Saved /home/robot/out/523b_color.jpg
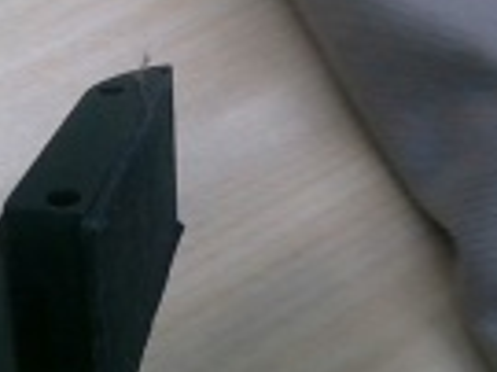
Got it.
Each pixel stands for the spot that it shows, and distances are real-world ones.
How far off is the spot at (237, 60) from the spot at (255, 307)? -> 0.045 m
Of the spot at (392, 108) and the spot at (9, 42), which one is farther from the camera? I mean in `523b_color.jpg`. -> The spot at (9, 42) is further.
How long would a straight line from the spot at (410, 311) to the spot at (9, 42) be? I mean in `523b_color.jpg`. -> About 0.083 m, straight-line.
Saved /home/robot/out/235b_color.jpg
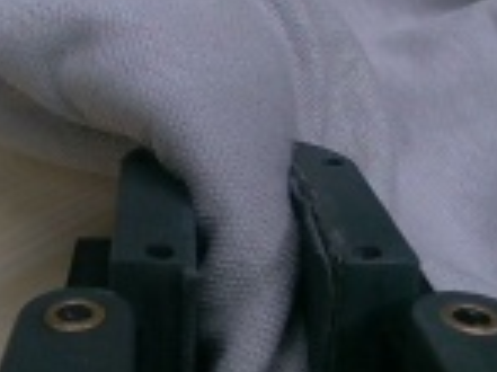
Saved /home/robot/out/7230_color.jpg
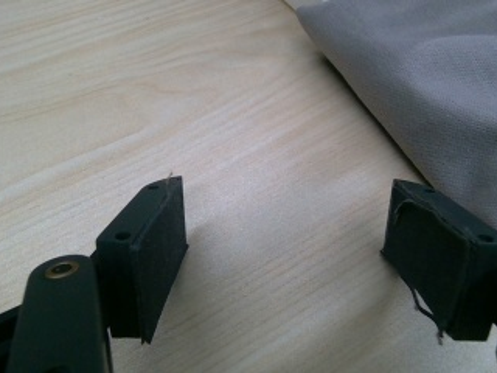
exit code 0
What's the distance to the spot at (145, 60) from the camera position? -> Roughly 0.150 m from the viewpoint.
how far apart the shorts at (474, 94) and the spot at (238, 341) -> Approximately 0.101 m.
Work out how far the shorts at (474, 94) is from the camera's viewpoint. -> Approximately 0.100 m.
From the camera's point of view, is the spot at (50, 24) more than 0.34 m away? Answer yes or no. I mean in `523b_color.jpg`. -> No.
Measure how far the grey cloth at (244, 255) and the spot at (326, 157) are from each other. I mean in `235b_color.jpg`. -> Looks like 0.020 m.
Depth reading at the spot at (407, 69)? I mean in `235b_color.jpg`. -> It's roughly 0.172 m from the lens.
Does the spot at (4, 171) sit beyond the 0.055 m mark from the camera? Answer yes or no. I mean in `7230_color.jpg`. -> Yes.
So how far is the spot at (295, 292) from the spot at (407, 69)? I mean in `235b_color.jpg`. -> I'd say 0.096 m.
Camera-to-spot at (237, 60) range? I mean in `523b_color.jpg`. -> It's roughly 0.144 m from the lens.
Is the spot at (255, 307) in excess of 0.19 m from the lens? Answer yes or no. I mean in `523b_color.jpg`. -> No.
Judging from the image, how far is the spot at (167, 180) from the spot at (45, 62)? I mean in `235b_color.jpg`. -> About 0.022 m, straight-line.
